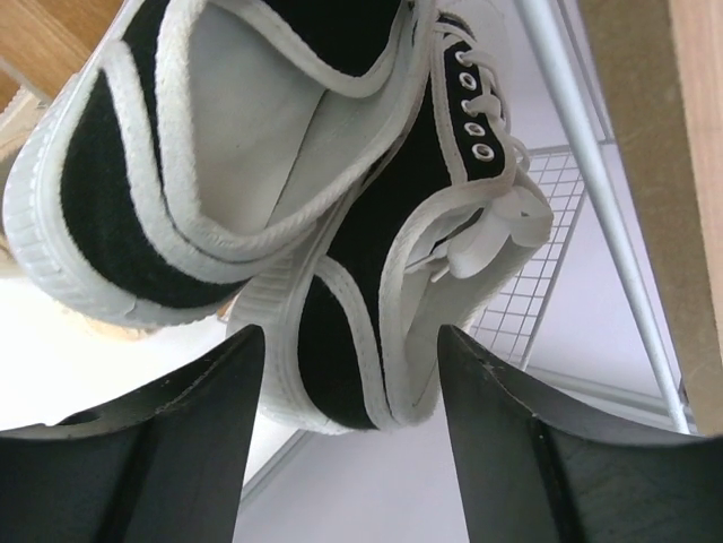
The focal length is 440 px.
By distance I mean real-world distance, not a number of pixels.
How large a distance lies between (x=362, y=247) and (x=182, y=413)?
81 millimetres

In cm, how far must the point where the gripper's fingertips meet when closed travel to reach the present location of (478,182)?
6.8

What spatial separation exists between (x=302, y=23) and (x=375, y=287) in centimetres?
8.0

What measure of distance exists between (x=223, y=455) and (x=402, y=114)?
10.5cm

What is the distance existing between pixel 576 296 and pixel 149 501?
44.1 cm

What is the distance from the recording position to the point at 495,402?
9.1 centimetres

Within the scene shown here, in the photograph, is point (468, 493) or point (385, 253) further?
point (385, 253)

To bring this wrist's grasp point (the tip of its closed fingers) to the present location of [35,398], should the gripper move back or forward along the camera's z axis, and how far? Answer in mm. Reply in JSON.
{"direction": "forward", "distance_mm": 204}

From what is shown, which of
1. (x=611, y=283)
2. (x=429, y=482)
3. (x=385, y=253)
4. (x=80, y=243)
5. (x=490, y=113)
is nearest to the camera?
(x=80, y=243)

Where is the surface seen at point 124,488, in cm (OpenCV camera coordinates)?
(-3.3, 2.9, 6.1)

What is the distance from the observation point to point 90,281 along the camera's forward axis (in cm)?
11.4

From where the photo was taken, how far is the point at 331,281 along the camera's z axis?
14.5 cm

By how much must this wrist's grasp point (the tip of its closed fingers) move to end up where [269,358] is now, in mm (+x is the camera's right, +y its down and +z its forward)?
(-28, 8, 1)

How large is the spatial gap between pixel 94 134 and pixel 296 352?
8.6cm

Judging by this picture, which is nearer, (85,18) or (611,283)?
(85,18)

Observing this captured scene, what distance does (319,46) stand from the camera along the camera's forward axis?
12.9cm

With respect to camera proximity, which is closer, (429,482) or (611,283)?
(611,283)

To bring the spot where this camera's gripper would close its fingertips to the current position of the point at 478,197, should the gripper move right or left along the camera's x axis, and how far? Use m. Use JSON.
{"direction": "right", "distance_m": 0.044}

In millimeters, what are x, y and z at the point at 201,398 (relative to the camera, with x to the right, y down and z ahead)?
(-32, 25, 89)

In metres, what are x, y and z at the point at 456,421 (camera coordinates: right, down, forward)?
(0.027, 0.041, 0.124)

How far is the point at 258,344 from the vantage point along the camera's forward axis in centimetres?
13.7

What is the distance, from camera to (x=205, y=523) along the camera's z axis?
0.093 m

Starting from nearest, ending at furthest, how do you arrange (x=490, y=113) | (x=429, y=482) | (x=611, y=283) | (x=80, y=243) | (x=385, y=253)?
(x=80, y=243) → (x=385, y=253) → (x=490, y=113) → (x=611, y=283) → (x=429, y=482)

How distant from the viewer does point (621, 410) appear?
444mm

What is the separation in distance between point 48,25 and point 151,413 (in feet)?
0.460

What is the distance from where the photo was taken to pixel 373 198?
151 millimetres

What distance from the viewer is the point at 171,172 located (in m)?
0.092
